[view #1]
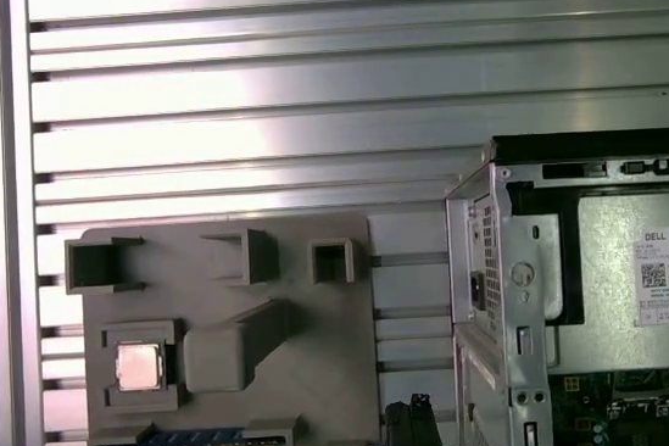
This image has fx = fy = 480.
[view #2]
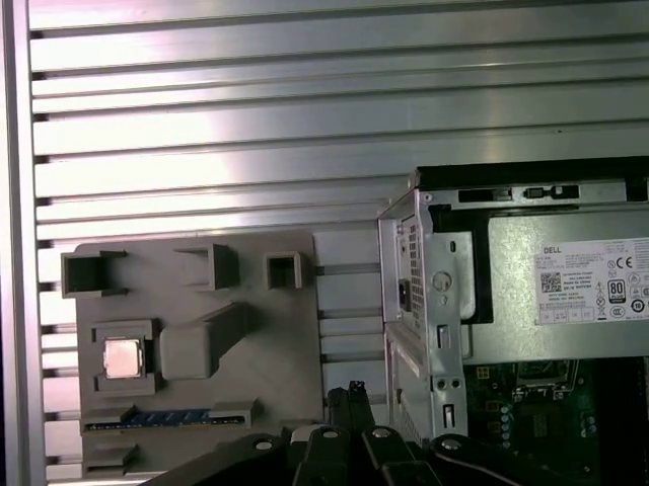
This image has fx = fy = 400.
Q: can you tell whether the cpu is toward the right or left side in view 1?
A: left
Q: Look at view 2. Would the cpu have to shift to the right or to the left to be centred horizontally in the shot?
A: right
